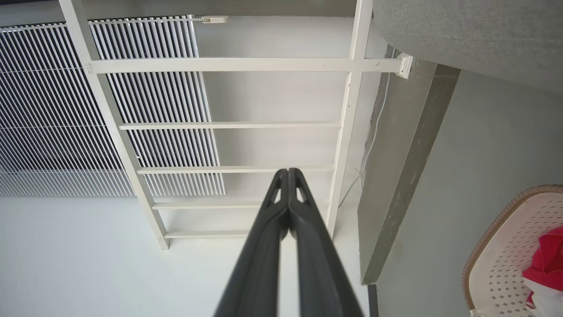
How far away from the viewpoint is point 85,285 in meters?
1.03

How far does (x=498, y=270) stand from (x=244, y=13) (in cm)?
95.5

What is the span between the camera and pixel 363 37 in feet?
2.04

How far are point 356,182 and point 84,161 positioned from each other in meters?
1.38

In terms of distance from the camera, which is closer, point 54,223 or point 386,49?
point 386,49

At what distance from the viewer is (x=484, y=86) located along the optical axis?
480 millimetres

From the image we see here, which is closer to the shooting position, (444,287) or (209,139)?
(444,287)

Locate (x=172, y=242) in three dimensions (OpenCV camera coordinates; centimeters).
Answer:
(-56.4, 43.5, 110.6)

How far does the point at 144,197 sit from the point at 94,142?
0.38 m

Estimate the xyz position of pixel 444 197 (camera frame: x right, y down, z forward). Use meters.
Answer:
(0.475, 0.111, 0.615)

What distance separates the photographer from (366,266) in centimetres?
100.6

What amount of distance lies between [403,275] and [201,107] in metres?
1.01

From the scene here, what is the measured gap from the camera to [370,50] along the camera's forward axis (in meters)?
0.82

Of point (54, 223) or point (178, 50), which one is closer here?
point (178, 50)

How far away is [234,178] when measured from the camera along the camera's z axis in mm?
1152

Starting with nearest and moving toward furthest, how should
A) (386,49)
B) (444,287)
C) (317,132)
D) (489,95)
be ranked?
(489,95) → (444,287) → (386,49) → (317,132)

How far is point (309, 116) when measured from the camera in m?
1.00

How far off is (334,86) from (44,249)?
170.3cm

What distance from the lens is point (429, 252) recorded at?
0.68 metres

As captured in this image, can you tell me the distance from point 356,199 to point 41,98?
1.52 metres

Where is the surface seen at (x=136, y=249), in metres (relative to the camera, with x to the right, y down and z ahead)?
(-0.747, 0.468, 1.094)

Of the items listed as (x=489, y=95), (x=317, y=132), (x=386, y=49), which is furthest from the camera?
(x=317, y=132)

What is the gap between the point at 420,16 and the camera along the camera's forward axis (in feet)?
0.75
